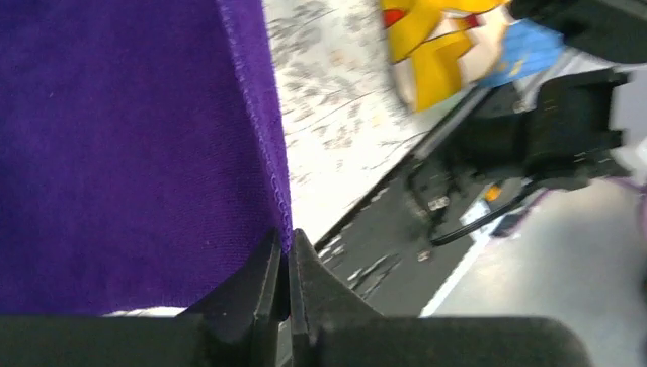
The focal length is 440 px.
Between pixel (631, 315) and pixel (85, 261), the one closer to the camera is pixel (85, 261).
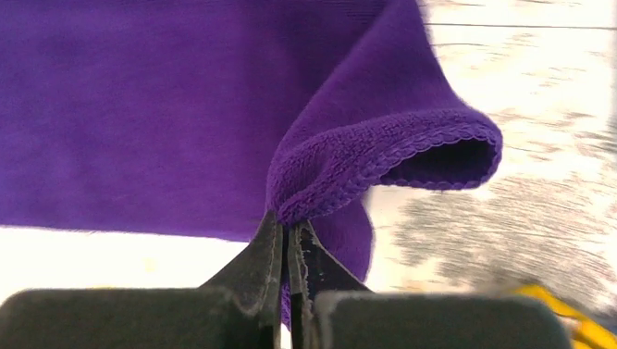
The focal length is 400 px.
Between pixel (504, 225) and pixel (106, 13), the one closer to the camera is pixel (106, 13).
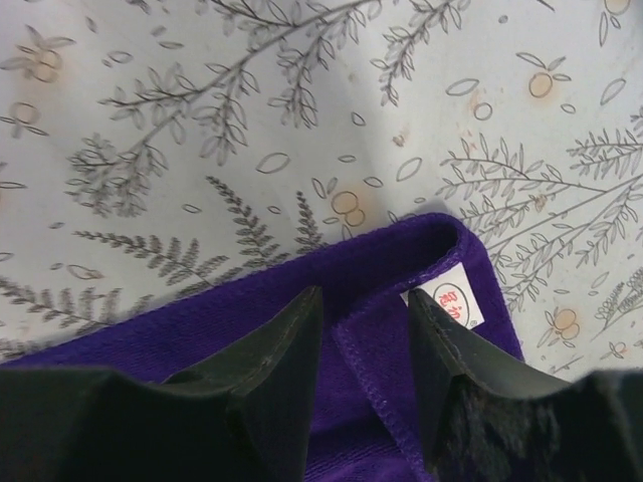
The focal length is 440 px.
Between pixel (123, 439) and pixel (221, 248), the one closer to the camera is pixel (123, 439).
